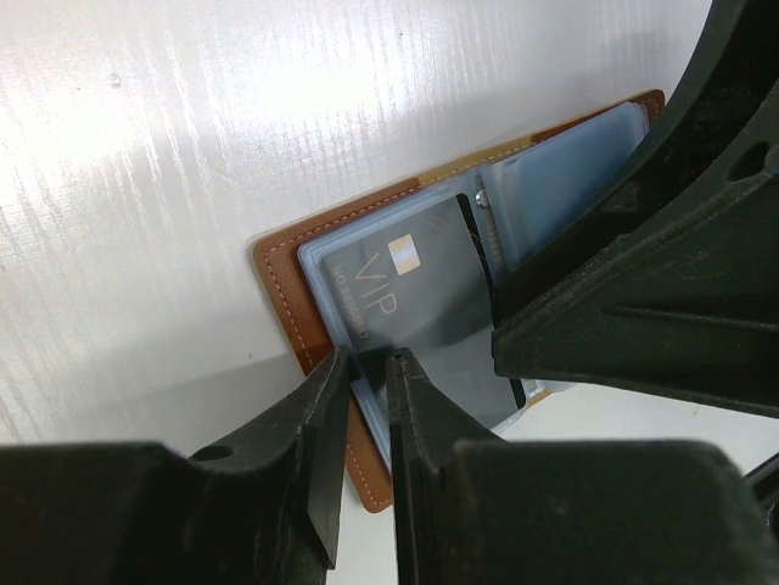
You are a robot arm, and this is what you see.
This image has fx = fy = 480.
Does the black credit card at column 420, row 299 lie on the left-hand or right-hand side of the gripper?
Right
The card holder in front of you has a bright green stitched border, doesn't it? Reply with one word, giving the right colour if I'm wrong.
Brown
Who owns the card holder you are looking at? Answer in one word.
Unknown
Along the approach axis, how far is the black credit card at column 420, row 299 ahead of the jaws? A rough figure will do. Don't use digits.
Two centimetres
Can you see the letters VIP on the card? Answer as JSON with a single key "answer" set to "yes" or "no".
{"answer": "yes"}
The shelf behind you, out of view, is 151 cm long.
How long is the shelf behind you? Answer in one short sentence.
The shelf is 151 cm long.
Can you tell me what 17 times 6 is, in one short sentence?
17 times 6 is 102.
